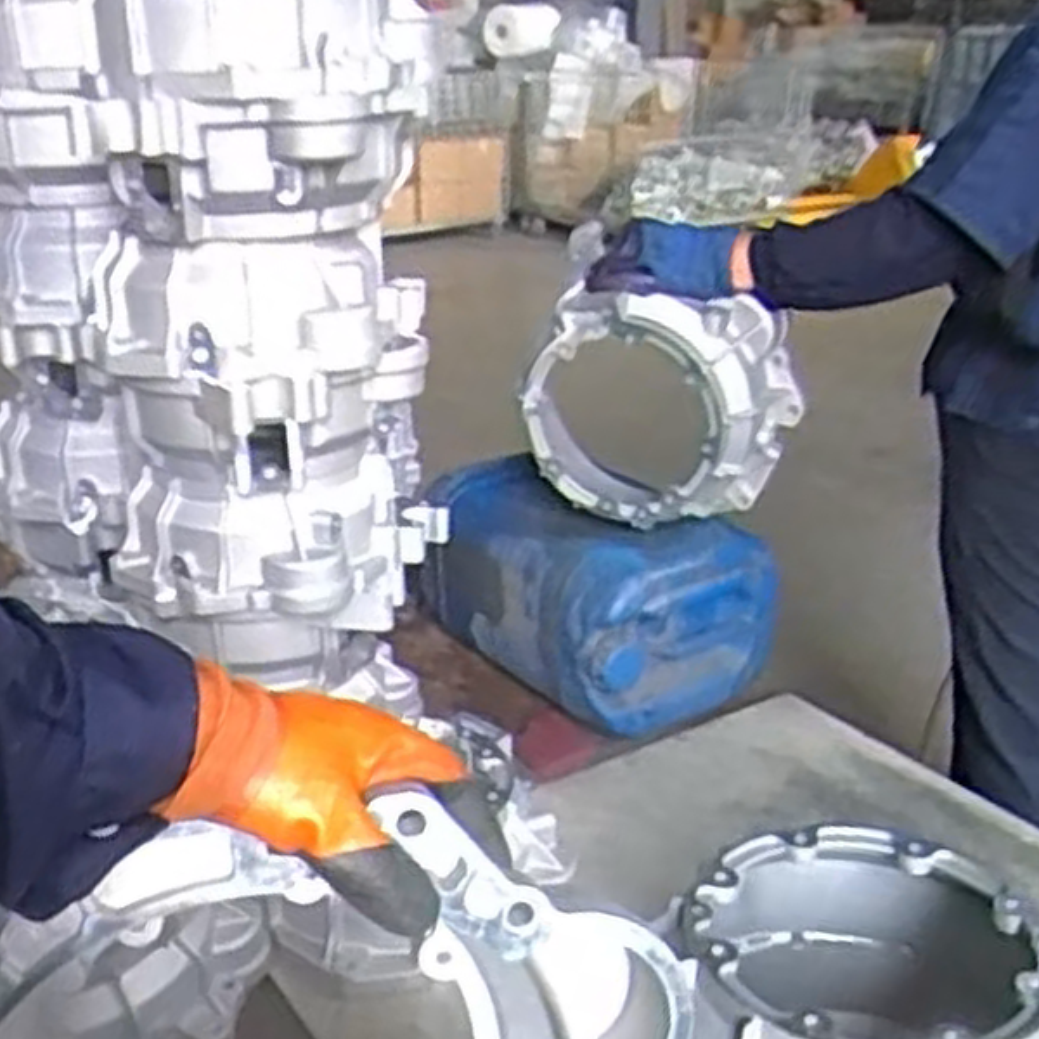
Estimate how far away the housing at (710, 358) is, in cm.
150.4
